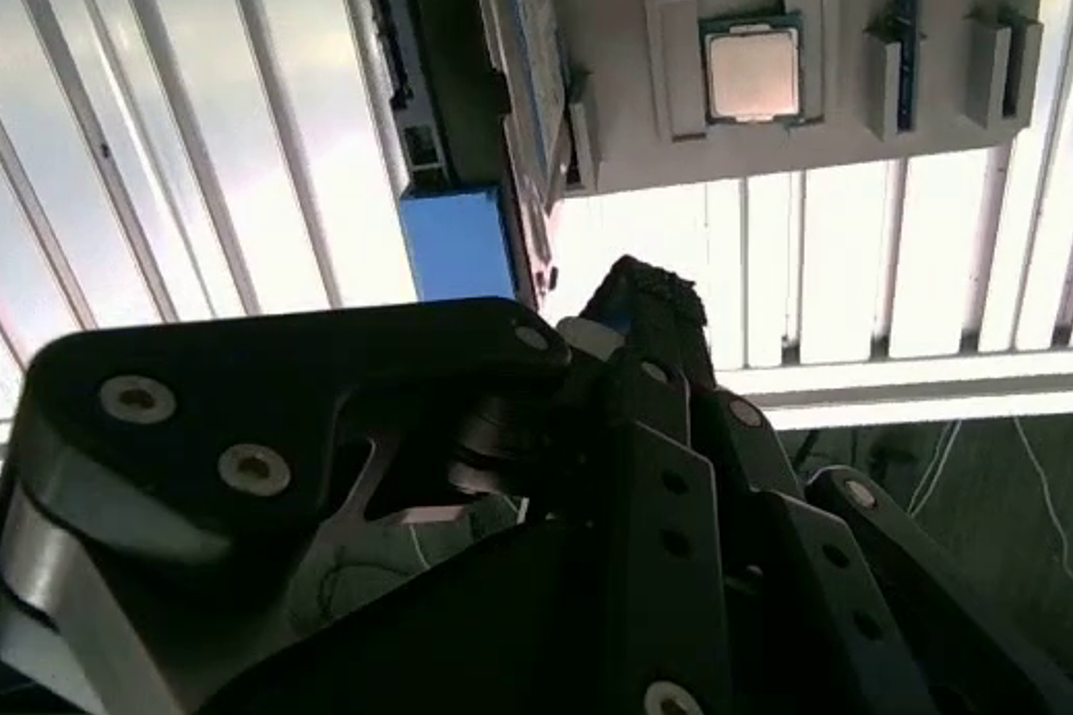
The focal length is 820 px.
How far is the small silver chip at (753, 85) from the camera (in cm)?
27.6
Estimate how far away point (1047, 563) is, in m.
1.565
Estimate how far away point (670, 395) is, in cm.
11.9
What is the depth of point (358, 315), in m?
0.098
